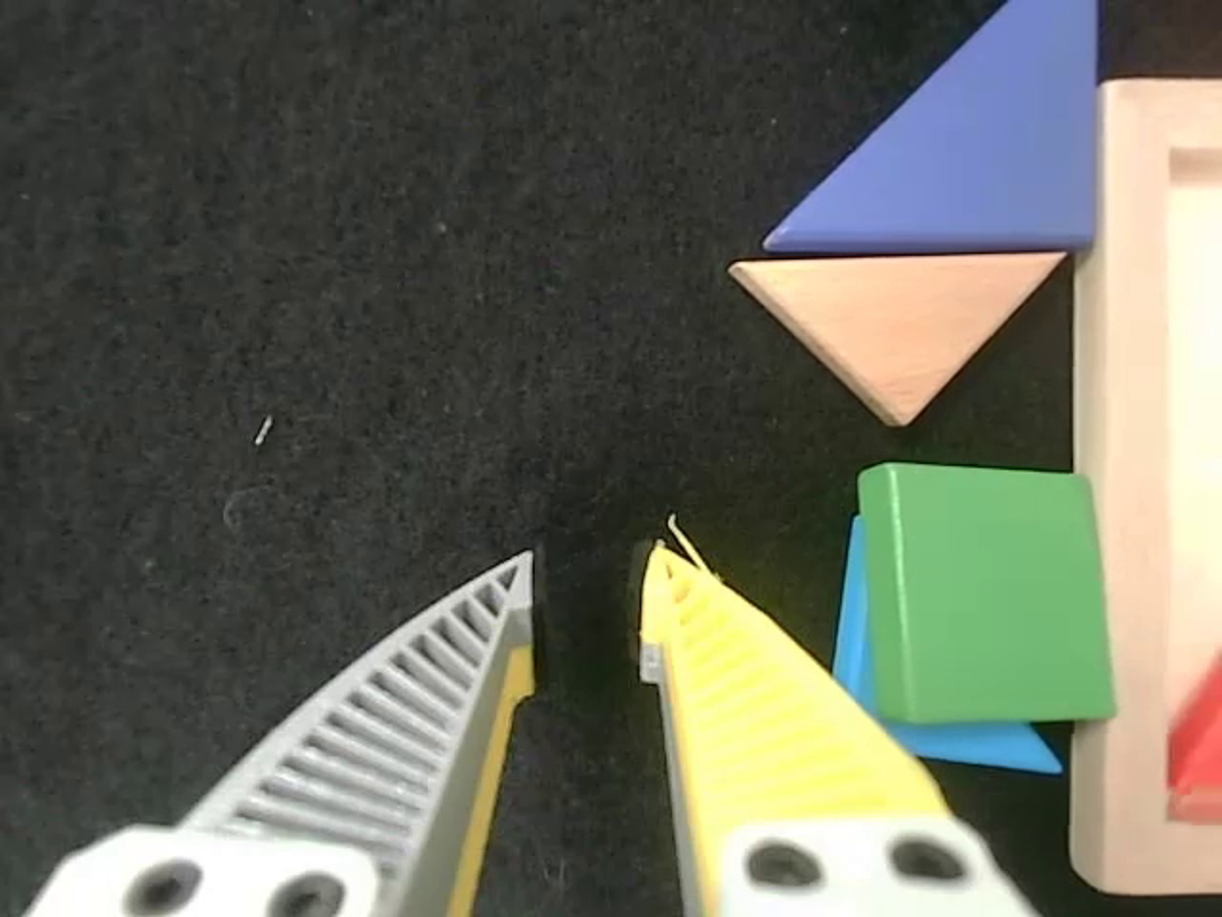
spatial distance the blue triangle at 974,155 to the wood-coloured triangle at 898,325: 3 cm.
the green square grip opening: 3 cm.
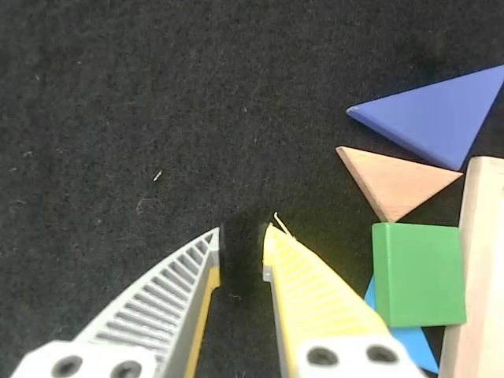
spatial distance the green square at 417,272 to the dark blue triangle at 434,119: 6 cm.
